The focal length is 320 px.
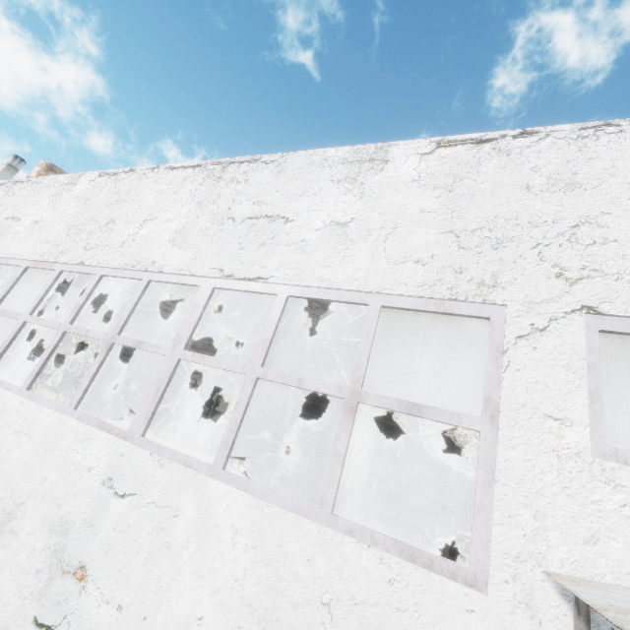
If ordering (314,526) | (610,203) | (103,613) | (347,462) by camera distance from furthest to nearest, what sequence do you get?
(347,462) > (610,203) > (103,613) > (314,526)

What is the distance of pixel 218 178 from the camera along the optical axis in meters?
6.15

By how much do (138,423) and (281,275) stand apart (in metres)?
2.70

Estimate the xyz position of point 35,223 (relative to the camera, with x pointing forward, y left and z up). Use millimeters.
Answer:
(7758, 6873, 2242)

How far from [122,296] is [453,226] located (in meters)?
15.0

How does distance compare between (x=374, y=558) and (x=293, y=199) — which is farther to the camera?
(x=293, y=199)

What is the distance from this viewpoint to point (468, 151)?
4.46 m

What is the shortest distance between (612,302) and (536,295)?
23.8 inches

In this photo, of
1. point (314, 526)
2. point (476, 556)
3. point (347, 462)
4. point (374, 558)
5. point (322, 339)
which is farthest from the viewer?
point (347, 462)

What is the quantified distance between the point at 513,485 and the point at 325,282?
9.34 feet

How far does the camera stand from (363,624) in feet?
8.14

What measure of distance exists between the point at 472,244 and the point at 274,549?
3.85 m

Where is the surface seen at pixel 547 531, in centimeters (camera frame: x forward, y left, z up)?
(240, -178, -165)

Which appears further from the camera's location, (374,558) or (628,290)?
(628,290)

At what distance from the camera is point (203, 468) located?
3529mm

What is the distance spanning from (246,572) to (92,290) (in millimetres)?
5348

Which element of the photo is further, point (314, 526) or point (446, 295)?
point (446, 295)

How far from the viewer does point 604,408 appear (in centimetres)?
964

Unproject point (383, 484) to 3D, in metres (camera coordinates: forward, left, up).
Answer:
(9.94, -2.16, -5.36)

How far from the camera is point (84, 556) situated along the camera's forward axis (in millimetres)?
3443

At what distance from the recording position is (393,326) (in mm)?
8852

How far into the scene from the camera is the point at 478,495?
8.73 feet

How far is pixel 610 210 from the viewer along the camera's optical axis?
3418mm
